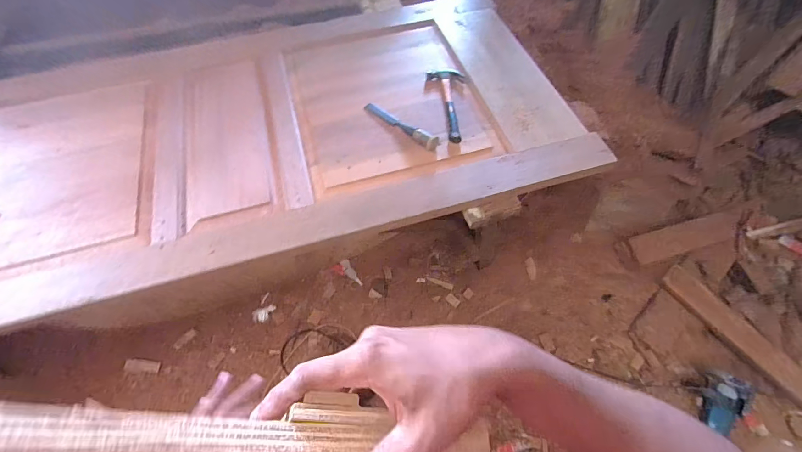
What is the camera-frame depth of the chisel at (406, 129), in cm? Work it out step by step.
Edge pixels: (363, 108), (437, 146)
Real size parallel to the image plane ≈ 22.1 cm
Size in the image = √((437 − 363)² + (146 − 108)²) = 83 px
Focal length ≈ 370 px
Depth = focal length × real size / size in the image = 370 × 22.1 / 83 = 98.5 cm
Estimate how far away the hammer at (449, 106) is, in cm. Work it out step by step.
Edge pixels: (452, 69), (452, 143)
Real size parallel to the image plane ≈ 20.4 cm
Size in the image = 143 − 69 = 74 px
Depth = focal length × real size / size in the image = 370 × 20.4 / 74 = 102.0 cm
